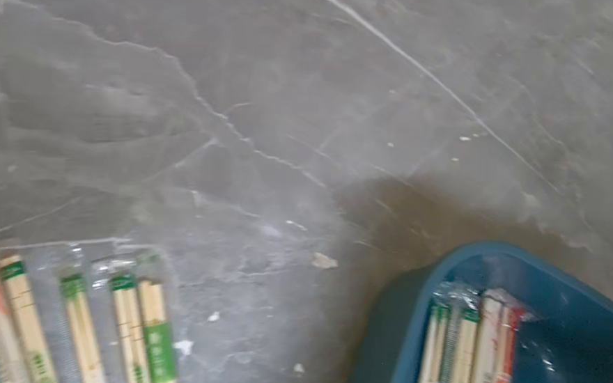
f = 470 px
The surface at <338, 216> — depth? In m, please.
0.284 m
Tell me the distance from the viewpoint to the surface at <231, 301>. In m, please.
0.248 m
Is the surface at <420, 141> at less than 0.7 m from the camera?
Yes
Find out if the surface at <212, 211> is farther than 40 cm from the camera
No
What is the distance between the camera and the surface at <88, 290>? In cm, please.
21.9 cm
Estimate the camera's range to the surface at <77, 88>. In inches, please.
9.3 in
